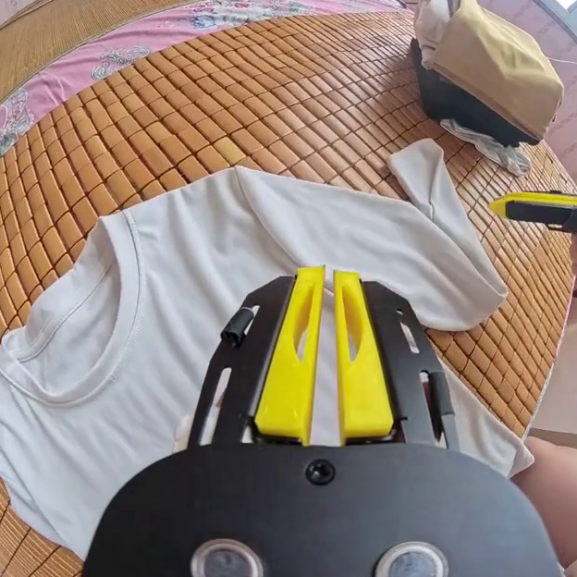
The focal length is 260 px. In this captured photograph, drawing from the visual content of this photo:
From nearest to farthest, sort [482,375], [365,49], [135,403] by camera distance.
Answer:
1. [135,403]
2. [482,375]
3. [365,49]

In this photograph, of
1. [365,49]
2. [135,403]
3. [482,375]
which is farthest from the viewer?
[365,49]

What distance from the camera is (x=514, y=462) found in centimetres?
26.0

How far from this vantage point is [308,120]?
30.9 centimetres

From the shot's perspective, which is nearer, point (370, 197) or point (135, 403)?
point (135, 403)

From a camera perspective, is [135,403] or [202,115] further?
[202,115]

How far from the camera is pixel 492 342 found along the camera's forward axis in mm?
290

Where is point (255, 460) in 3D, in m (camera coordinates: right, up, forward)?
(-0.009, -0.039, 0.052)

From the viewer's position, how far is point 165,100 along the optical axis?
28.1 cm

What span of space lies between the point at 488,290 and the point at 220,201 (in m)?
0.362

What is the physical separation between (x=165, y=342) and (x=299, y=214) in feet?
0.603

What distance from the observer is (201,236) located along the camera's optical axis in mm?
249

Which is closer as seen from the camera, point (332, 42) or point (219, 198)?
point (219, 198)

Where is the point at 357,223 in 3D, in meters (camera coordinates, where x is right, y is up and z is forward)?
(0.078, 0.075, 0.286)

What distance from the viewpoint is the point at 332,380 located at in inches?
9.45

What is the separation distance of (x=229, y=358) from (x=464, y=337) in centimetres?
32.0

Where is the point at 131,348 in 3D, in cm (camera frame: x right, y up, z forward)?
(-14.5, -5.6, 21.7)

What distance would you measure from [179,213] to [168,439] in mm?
216

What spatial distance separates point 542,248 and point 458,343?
0.339 meters

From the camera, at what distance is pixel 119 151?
0.254m

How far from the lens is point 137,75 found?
277mm

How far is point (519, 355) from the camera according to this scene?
29.7cm

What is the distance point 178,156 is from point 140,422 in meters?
0.276
